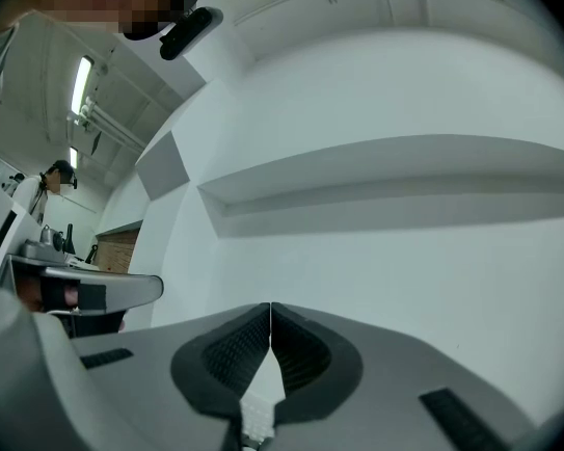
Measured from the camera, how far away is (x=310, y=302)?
0.372m

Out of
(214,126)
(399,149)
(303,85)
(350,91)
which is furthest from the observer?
(214,126)

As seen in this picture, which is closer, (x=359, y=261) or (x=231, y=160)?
(x=359, y=261)

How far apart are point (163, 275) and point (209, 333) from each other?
0.452 m

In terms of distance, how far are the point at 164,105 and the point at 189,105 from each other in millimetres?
1886

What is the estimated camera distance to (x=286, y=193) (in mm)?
532

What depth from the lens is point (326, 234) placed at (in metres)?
0.428

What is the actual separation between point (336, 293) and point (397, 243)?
195 millimetres

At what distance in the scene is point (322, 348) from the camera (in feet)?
0.197

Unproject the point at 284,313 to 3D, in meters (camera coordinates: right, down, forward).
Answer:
(0.002, 0.054, 0.090)

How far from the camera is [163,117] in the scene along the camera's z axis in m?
1.639

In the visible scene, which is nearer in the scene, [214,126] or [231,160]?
[231,160]

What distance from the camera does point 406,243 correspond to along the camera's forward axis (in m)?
0.331

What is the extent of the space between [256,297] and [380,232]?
1.274 feet

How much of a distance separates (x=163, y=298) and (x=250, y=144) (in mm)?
543

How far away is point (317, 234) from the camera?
43.9 cm

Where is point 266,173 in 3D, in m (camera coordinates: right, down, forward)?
(-0.043, -0.150, 0.434)

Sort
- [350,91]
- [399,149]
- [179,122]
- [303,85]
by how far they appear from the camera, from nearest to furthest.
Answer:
1. [399,149]
2. [350,91]
3. [179,122]
4. [303,85]

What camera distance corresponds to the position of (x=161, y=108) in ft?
4.934

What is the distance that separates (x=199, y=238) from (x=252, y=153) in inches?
13.48

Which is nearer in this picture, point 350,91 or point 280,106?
point 350,91

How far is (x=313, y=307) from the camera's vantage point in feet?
1.199

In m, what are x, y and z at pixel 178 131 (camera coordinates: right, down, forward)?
(-0.363, -0.337, 0.445)
